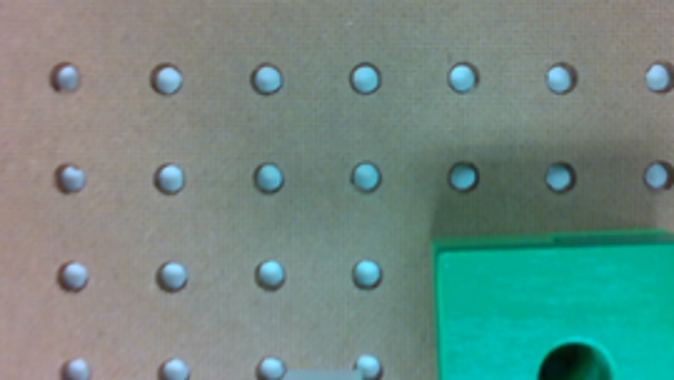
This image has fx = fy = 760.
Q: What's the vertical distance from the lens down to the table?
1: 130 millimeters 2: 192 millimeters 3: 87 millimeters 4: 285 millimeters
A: 2
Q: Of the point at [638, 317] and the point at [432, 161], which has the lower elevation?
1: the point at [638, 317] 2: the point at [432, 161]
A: 2
